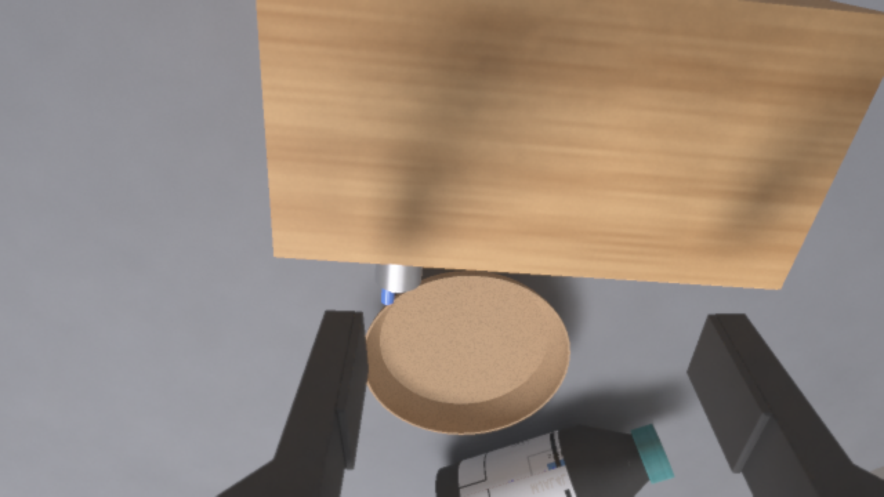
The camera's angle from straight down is 31°.
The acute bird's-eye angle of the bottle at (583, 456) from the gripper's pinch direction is 24°.
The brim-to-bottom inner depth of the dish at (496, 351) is 1.5 cm.
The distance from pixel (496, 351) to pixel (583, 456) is 7.4 cm.
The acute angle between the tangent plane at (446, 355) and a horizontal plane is 0°.
